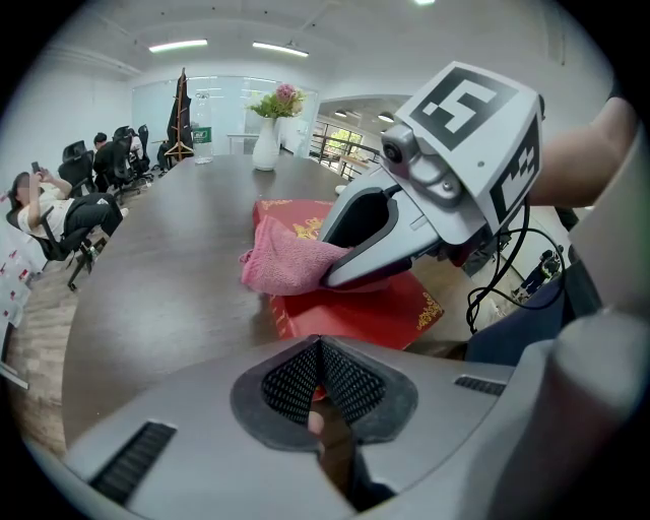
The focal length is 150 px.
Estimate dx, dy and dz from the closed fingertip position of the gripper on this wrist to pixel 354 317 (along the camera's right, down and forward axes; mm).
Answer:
(22, -2, 20)

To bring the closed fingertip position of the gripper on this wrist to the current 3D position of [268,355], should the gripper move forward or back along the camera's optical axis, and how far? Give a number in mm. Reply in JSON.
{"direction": "back", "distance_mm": 35}

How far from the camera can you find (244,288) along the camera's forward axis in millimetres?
173

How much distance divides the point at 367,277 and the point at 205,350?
16.3 cm

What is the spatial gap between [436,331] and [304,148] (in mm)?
5368

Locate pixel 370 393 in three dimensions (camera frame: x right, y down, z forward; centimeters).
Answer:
(2.5, 6.9, 6.2)

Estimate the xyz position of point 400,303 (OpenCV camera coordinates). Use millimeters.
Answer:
(85, 47, 151)

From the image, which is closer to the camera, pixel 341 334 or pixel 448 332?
pixel 341 334

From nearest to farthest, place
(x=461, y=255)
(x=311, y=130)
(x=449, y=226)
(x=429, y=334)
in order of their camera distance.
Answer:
(x=449, y=226)
(x=461, y=255)
(x=429, y=334)
(x=311, y=130)

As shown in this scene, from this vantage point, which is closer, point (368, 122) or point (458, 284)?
point (458, 284)

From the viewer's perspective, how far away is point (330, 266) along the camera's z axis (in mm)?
131

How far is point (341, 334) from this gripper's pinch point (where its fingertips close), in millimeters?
13

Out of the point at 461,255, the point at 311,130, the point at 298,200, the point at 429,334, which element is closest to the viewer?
the point at 461,255

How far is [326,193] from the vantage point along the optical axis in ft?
1.586

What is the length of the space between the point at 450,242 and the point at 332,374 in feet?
0.376

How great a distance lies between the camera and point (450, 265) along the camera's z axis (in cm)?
35.9

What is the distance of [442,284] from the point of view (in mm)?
284

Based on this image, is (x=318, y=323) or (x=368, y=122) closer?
(x=318, y=323)

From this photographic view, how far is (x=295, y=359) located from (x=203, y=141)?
844mm

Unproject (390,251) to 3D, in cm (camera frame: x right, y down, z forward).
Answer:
(4.8, -0.6, 10.1)

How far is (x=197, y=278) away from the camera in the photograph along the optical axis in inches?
6.42

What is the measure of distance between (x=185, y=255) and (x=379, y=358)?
10.34 inches

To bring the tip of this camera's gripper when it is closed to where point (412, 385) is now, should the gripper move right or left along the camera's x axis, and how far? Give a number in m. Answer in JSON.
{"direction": "right", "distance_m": 0.030}

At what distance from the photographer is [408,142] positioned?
76mm

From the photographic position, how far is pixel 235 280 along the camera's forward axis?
0.177m

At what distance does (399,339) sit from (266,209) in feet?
0.785

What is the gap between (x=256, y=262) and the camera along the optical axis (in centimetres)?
10.0
